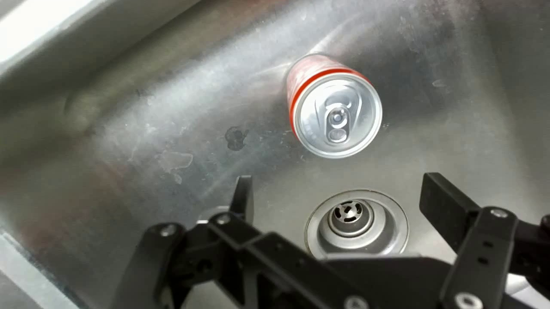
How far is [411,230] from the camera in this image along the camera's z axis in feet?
1.15

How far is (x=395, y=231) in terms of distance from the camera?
1.177ft

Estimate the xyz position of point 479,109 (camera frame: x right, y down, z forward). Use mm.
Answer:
(182, -41, 284)

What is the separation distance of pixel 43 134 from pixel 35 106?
0.92 inches

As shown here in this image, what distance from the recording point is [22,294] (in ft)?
0.68

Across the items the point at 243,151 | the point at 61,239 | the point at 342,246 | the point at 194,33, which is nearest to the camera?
the point at 61,239

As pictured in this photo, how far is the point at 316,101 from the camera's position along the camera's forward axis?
188mm

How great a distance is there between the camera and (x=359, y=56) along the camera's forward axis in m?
0.27

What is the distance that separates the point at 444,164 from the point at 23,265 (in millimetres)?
349

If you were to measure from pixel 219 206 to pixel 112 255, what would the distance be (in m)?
0.10

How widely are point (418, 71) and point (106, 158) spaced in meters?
0.29

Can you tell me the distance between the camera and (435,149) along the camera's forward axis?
0.31 m

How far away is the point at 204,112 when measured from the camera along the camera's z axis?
283mm

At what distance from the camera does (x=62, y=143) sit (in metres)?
0.25

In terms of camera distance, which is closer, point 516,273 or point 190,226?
point 516,273

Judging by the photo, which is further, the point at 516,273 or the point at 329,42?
the point at 329,42

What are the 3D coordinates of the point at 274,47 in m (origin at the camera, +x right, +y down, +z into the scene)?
(-0.002, -0.090, 0.264)

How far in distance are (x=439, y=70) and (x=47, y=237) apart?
32.7 cm

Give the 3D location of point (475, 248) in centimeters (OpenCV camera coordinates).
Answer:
(5.8, 2.7, 9.2)

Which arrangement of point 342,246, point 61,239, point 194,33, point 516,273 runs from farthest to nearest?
point 342,246 → point 194,33 → point 61,239 → point 516,273

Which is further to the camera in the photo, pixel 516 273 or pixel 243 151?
pixel 243 151

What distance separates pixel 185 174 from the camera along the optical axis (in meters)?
0.31

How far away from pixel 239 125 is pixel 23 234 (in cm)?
17.3
